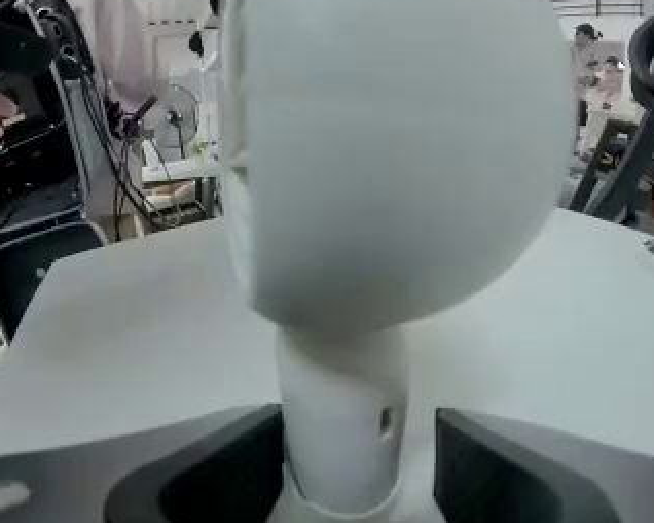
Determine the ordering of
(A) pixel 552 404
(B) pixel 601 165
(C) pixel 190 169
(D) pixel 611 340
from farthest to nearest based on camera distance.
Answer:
(C) pixel 190 169 > (B) pixel 601 165 > (D) pixel 611 340 > (A) pixel 552 404

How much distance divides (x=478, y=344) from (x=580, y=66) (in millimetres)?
3527

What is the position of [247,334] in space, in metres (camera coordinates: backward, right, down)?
(-0.181, -0.047, 0.043)

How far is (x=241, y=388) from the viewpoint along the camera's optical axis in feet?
0.48

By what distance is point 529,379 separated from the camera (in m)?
0.13

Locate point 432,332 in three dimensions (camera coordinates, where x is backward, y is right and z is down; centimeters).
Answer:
(-18.1, 6.5, 4.4)

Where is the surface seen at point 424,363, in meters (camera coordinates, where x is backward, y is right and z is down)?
(-0.159, 0.053, 0.056)

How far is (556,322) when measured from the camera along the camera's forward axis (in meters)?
0.17

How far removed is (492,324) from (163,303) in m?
0.23

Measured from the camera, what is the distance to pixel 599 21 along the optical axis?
3.44 metres

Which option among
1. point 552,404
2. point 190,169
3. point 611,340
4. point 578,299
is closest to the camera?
point 552,404

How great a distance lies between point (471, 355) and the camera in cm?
15.7

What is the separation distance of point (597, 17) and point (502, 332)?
7.27m

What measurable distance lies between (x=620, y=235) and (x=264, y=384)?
398 mm

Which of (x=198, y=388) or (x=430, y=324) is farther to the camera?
(x=430, y=324)

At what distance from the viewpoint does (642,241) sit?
0.25 metres

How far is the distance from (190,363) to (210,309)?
0.05 metres

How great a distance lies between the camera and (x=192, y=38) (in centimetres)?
252.8

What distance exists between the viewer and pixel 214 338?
0.18 meters

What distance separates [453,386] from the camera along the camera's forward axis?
14.1cm

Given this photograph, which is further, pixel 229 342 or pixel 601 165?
pixel 601 165

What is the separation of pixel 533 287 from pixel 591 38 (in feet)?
11.77
